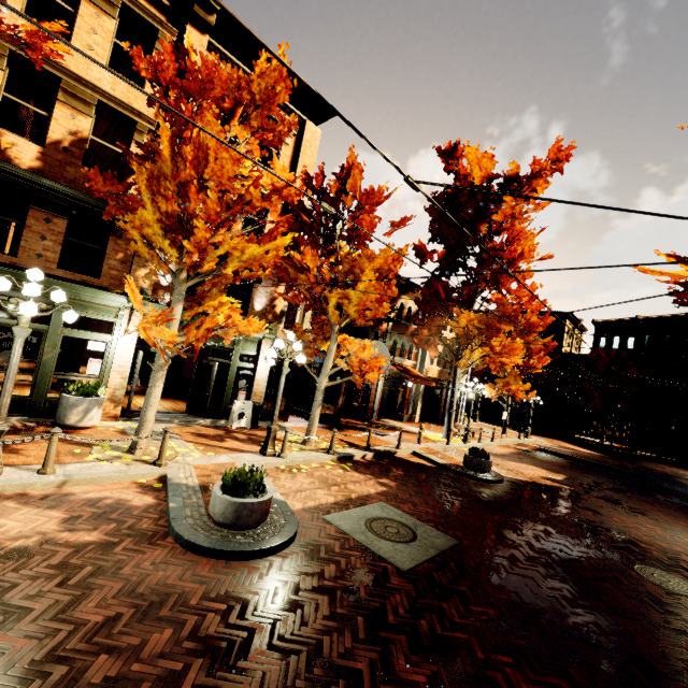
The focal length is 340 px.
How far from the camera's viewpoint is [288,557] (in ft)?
17.9

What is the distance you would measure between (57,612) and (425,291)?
691 inches

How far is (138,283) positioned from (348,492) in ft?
29.0

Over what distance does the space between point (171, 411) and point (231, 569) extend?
31.4ft

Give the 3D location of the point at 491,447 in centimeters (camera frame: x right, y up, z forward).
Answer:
(872, -612, 2030)

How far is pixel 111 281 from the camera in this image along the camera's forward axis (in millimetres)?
10398

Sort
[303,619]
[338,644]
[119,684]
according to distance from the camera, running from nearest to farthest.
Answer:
[119,684] → [338,644] → [303,619]

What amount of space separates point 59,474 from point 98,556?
2.78 m

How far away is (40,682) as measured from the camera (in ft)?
9.68

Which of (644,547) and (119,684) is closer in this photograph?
(119,684)

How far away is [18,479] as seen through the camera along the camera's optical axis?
5.99 metres

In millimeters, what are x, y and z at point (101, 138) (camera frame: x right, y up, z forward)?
(-7069, 6003, 10031)

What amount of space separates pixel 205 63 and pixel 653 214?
7.90 meters

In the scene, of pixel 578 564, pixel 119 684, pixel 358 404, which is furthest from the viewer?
pixel 358 404

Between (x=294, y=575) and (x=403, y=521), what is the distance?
3.29m

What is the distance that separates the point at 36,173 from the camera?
8844mm

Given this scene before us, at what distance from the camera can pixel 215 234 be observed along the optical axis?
8.29 m

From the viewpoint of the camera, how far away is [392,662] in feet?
12.5

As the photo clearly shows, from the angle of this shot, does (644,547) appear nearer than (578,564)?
No

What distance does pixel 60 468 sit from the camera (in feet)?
22.2

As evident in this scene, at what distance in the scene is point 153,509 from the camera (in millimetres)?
6160

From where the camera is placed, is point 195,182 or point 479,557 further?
point 195,182

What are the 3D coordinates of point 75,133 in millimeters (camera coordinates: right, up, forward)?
(-7425, 5818, 9523)
